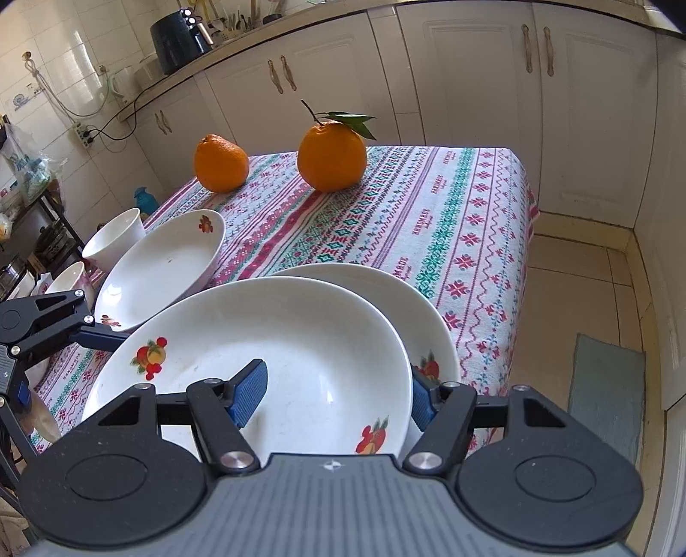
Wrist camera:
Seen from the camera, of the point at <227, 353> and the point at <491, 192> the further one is the point at <491, 192>.
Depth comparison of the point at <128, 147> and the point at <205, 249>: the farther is the point at <128, 147>.
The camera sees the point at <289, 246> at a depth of 11.6 inches.
